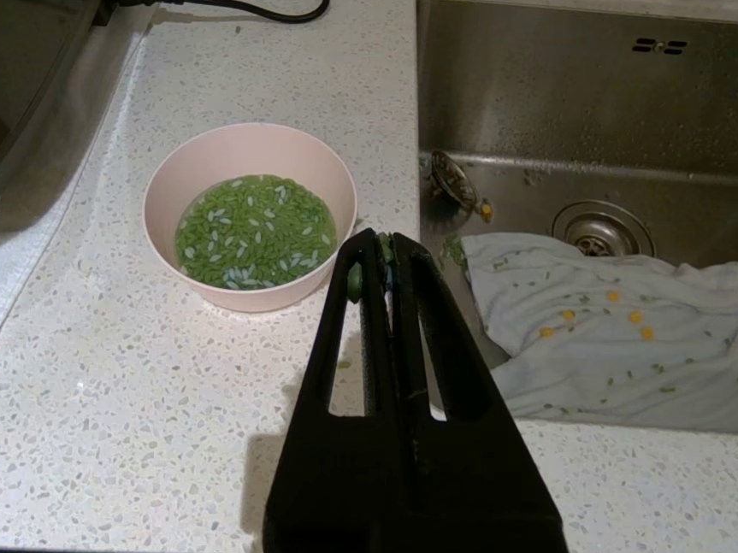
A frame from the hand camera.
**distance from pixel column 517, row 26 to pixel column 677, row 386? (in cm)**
roughly 38.0 cm

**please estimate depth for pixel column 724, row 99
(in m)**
roughly 0.592 m

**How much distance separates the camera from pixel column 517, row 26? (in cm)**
roughly 52.0 cm

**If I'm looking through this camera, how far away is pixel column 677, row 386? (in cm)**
roughly 55.7 cm

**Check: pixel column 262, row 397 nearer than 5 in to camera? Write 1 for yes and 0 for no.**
0

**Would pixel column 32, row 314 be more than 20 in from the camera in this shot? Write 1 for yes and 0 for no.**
0

